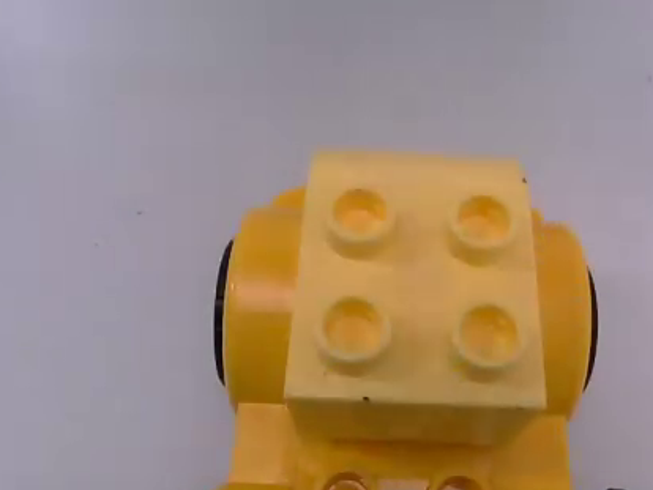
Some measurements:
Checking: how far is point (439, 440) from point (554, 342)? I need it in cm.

2.3 cm.

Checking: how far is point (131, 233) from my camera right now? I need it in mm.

136 mm.

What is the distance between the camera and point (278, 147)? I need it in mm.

147 mm.

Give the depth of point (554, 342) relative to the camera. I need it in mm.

89 mm.

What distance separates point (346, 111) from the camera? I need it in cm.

15.2 cm.

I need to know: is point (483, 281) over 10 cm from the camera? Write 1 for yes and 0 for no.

0

